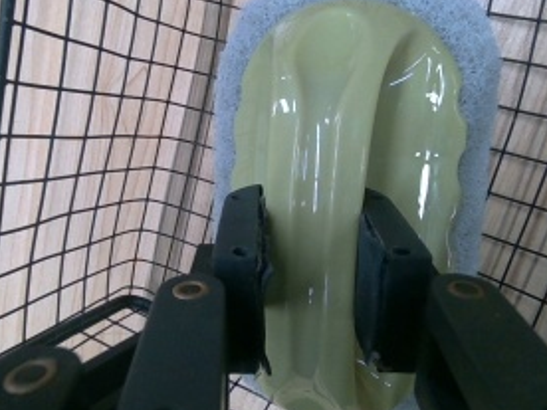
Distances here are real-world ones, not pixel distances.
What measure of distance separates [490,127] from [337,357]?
6.1 cm

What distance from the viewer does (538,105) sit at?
12.9 centimetres

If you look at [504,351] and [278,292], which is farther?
[278,292]

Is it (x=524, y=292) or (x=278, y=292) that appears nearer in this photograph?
(x=278, y=292)

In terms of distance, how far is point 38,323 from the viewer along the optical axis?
0.217 meters

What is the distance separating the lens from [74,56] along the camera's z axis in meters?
0.183

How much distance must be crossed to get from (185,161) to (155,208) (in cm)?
2.5

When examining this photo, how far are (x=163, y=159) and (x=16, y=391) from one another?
12.7cm

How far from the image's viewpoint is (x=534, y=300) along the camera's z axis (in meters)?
0.137

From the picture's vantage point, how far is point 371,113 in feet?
0.278

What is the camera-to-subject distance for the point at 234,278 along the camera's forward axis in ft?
0.248

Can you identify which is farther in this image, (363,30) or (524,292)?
(524,292)

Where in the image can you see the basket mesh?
(88, 129)

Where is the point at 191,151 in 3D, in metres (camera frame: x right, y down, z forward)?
(-0.033, -0.021, 0.169)

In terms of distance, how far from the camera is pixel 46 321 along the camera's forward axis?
0.704 feet

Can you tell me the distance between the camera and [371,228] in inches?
3.29

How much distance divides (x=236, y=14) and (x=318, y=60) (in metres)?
0.083

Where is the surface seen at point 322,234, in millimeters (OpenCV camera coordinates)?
(10, 6, 88)
